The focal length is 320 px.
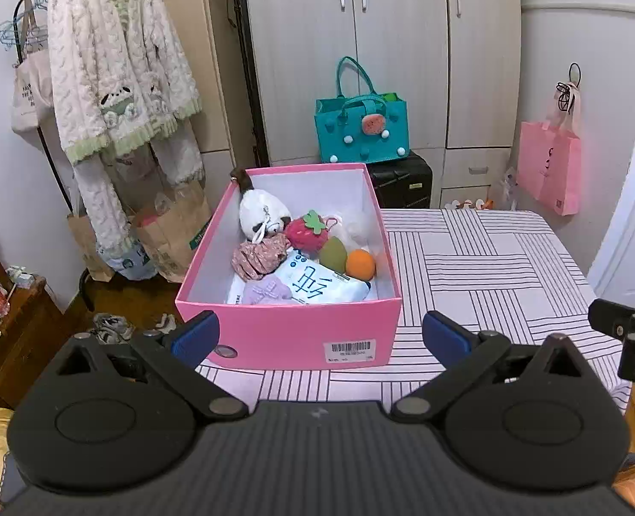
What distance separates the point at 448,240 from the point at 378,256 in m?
0.180

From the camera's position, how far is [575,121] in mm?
699

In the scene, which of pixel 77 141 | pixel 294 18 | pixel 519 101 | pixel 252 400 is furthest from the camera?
pixel 519 101

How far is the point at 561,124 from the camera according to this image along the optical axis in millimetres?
770

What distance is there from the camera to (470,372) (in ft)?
0.237

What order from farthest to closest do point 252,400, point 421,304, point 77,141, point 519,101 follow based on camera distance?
1. point 519,101
2. point 77,141
3. point 421,304
4. point 252,400

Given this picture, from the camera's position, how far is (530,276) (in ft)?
1.336

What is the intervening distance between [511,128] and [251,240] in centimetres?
124.2

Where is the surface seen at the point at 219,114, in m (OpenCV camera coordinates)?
(-0.391, -0.567, 1.137)

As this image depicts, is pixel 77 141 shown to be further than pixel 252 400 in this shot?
Yes

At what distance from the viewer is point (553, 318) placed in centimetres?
34.2

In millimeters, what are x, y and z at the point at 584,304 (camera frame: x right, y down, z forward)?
(396, 76, 346)

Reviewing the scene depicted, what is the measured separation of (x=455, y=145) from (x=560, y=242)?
2.741 ft

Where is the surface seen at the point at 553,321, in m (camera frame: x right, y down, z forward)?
(0.316, 0.091, 0.337)

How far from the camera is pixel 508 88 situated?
3.258 ft

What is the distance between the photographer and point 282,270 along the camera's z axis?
427mm

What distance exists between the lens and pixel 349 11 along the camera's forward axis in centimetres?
82.6

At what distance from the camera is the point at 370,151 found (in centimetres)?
98.7

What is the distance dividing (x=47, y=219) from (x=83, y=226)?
214mm

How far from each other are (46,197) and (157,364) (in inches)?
58.63

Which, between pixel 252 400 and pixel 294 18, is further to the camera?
pixel 294 18

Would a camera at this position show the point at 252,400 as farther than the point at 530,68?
No

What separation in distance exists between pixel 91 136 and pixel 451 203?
139.1cm
